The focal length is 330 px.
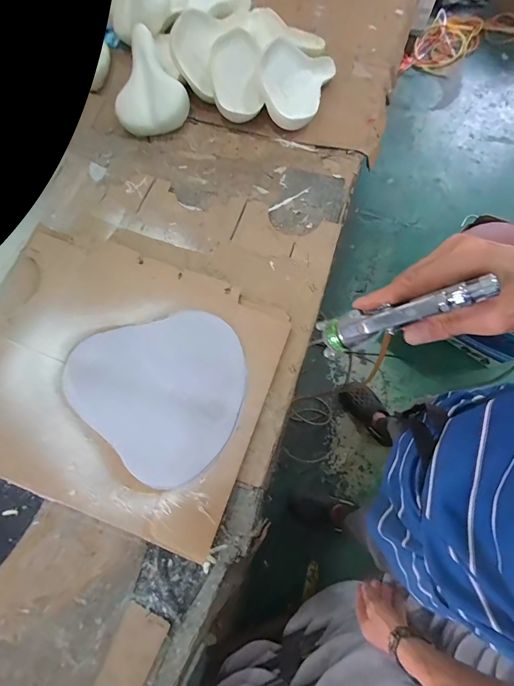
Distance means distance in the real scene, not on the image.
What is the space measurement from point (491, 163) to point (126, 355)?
2.025 metres

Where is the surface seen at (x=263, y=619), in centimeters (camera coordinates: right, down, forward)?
(2.3, 99.0, 119.2)

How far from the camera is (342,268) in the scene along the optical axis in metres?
1.557

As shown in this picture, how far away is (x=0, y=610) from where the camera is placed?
58.3 centimetres

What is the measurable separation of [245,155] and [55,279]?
573 millimetres

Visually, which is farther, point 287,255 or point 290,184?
point 290,184

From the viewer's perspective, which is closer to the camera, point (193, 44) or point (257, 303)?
point (257, 303)

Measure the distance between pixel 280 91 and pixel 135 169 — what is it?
0.423 m

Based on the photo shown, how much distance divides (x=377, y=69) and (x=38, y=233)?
3.386 ft

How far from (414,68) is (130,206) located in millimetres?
2135

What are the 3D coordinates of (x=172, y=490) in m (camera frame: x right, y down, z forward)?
(-0.161, 0.280, 0.632)

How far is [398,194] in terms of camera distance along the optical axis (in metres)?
1.713

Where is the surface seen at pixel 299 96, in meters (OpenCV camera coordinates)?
(0.112, -0.647, 0.874)

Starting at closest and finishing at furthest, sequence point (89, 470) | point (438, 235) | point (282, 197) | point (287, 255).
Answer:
point (89, 470)
point (287, 255)
point (282, 197)
point (438, 235)

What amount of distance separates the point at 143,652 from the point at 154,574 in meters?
0.115

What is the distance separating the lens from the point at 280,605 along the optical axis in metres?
1.206

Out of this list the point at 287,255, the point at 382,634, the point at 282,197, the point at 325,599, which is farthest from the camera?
the point at 325,599

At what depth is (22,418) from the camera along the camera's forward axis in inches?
26.14

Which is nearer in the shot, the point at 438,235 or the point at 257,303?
the point at 257,303

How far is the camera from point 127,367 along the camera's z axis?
2.226 feet

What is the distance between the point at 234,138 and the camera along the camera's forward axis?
921mm

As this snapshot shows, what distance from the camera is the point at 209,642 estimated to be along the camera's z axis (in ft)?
4.021

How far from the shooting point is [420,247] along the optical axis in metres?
1.623
